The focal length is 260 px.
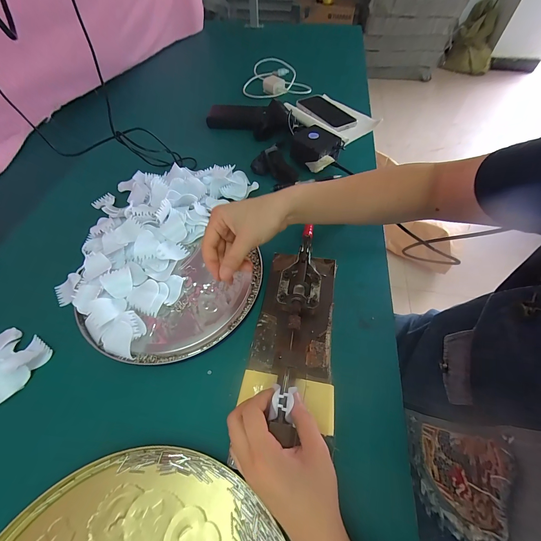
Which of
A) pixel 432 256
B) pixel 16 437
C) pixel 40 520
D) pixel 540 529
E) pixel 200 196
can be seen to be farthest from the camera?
pixel 432 256

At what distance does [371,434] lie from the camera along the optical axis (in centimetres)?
29.9

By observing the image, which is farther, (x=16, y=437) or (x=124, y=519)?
(x=16, y=437)

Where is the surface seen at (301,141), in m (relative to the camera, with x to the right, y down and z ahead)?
(0.060, -0.252, 0.510)

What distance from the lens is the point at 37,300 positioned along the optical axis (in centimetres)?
54.8

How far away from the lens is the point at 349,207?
338 millimetres

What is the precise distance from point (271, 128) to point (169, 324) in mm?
477

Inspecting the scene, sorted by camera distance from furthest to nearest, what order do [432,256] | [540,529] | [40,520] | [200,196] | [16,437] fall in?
[432,256] > [200,196] > [16,437] > [40,520] > [540,529]

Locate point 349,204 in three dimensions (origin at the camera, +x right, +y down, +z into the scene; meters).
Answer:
(0.102, -0.085, 0.336)

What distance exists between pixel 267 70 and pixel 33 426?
0.967m

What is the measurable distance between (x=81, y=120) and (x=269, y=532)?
97.4 cm

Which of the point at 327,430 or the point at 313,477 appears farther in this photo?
the point at 327,430

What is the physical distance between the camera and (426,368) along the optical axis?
1.219 feet

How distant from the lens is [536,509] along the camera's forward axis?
0.198 metres

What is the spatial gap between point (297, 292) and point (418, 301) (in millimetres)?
1120

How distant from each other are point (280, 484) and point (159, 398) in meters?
0.178

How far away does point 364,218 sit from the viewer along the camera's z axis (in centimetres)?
35.4

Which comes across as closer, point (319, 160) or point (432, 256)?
point (319, 160)

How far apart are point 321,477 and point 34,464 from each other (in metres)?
0.320

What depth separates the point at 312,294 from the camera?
1.151 ft

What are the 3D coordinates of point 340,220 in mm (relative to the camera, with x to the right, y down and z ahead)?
(93, -67, 349)

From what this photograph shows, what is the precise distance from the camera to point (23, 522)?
0.797 feet

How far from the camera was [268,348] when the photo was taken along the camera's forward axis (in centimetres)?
33.3
